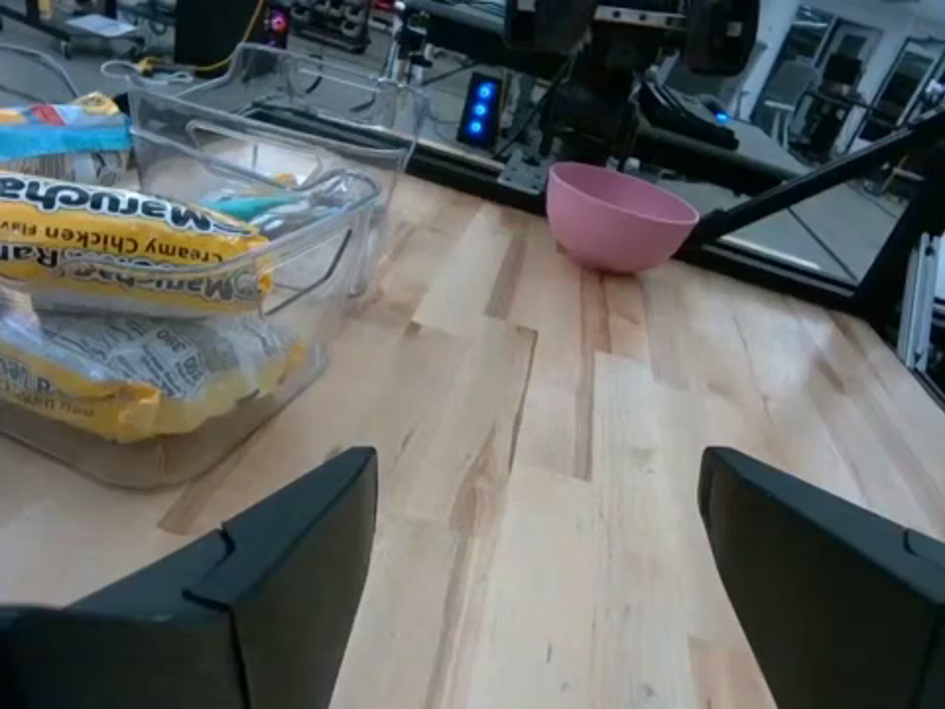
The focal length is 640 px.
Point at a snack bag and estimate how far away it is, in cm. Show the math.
Location: (67, 237)
Endpoints: (53, 307), (73, 183)
Apparent span = sqrt((73 - 53)**2 + (307 - 183)**2) = 126 px
Physical span ~ 4.6 cm
Depth = focal length * physical span / apparent span = 640 * 4.6 / 126 = 23.4 cm
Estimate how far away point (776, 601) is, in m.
0.084
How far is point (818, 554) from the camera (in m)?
0.075
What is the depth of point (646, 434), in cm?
39.0
